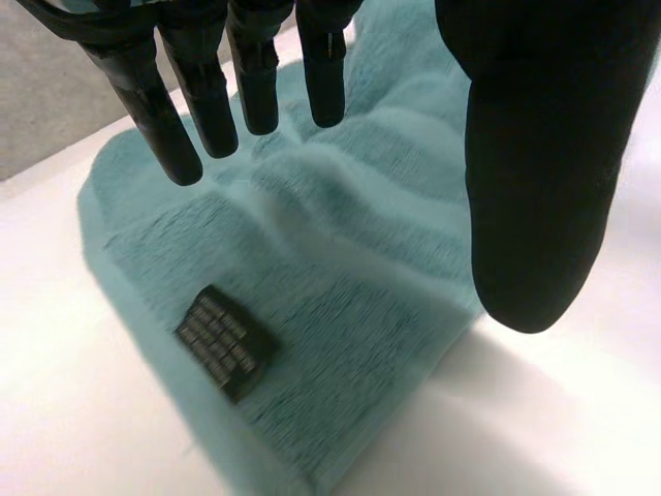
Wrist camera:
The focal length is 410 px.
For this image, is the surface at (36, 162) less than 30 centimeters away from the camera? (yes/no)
no
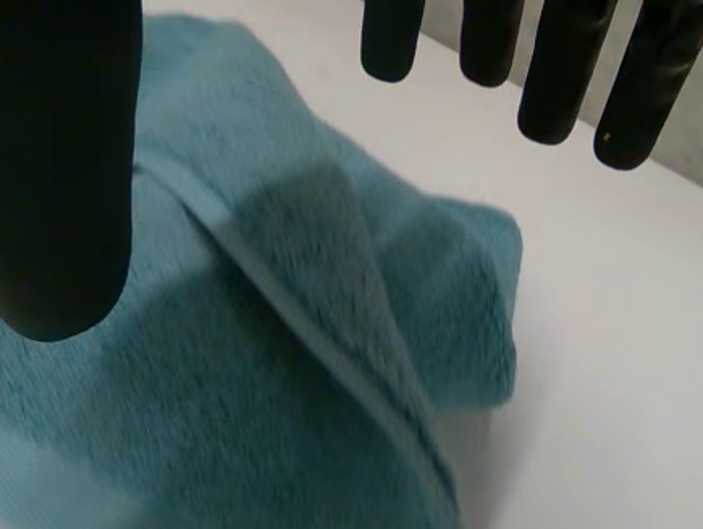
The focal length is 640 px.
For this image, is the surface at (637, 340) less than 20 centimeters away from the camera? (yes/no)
no
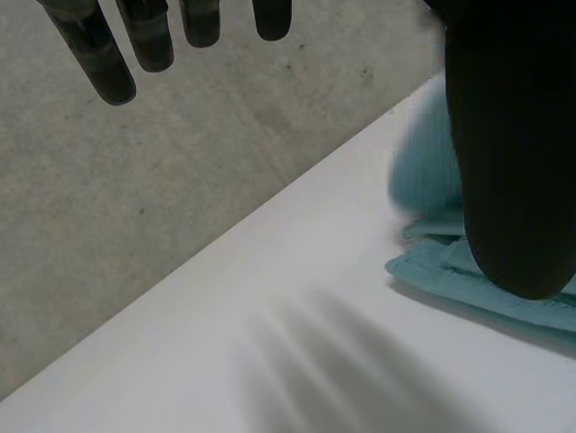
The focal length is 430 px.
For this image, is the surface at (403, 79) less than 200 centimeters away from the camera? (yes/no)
yes
